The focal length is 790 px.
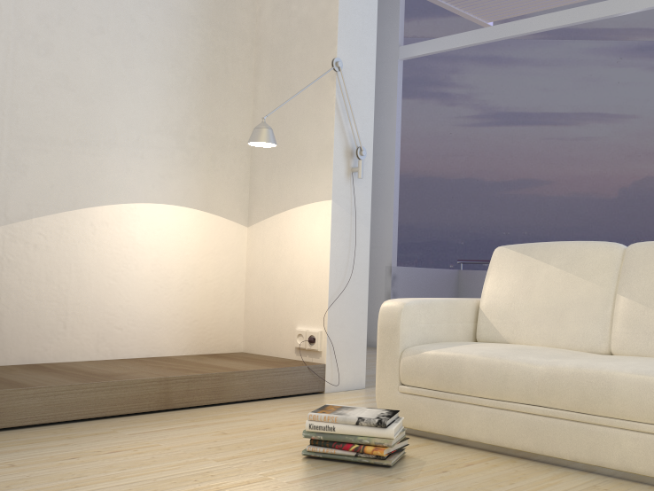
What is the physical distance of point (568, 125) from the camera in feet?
35.2

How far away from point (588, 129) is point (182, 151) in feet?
25.0

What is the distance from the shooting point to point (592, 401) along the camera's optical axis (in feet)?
9.11

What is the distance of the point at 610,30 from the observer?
11.2 metres

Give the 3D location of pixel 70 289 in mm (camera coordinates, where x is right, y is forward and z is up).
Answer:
(-1329, 4035, -227)

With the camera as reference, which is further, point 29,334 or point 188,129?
point 188,129

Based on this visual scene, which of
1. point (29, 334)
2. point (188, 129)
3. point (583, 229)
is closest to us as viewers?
point (29, 334)

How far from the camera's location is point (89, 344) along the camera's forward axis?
13.5ft

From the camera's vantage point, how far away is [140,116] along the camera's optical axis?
435cm

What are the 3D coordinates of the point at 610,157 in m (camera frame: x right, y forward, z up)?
(3.81, 10.70, 1.19)

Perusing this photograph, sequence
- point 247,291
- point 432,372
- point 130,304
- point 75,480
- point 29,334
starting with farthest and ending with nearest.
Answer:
point 247,291 > point 130,304 > point 29,334 > point 432,372 > point 75,480

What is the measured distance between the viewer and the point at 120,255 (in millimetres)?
4256

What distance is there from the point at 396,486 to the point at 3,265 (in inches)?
90.2

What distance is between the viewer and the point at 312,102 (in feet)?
15.1

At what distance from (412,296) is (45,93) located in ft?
14.8

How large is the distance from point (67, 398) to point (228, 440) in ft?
2.39

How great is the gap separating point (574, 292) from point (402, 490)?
4.71 ft

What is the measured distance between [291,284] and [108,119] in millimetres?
1403

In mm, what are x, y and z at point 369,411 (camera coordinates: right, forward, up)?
(158, 2930, -615)

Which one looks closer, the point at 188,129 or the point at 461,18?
the point at 188,129

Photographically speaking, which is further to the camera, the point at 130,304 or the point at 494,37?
the point at 494,37

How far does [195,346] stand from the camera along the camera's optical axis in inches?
182

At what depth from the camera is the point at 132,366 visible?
156 inches
